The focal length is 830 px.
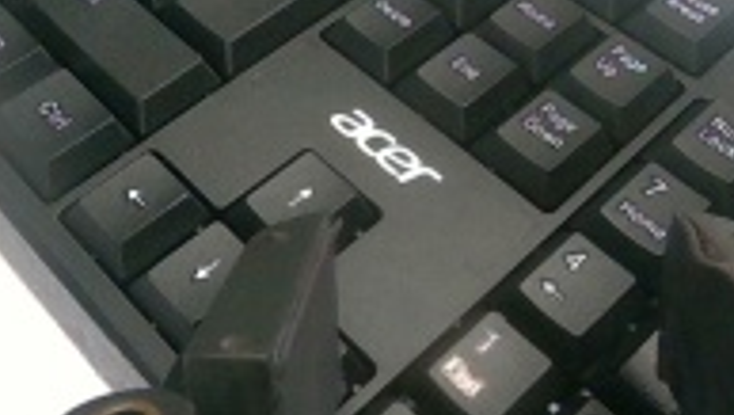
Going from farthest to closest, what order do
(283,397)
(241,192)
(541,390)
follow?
(241,192)
(541,390)
(283,397)

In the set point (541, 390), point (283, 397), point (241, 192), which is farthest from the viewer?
point (241, 192)

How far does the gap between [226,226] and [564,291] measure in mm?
55

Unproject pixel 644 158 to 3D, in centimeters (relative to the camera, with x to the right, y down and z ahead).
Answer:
(4.7, -0.8, 13.6)

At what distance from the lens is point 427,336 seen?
0.400 feet

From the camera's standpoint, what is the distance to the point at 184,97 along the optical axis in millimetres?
151

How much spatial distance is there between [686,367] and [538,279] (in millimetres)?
37

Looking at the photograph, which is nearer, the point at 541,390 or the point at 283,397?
the point at 283,397

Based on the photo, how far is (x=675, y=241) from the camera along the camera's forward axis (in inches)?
3.50

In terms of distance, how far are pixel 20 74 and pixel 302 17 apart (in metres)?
0.052

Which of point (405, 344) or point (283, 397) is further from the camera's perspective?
point (405, 344)

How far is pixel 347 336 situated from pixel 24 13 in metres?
0.095

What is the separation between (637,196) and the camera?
0.129 m

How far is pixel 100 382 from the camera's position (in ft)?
0.457

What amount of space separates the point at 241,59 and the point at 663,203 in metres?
0.079

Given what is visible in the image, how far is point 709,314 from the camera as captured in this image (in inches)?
3.12

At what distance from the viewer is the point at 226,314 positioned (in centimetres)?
7.8

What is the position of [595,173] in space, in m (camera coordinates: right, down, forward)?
(0.038, -0.006, 0.136)

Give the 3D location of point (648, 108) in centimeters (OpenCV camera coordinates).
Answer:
(4.9, -1.7, 14.0)

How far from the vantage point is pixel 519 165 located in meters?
0.135

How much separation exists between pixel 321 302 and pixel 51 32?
10.0 cm

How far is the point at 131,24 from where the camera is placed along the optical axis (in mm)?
158

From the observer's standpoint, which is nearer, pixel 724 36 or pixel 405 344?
pixel 405 344
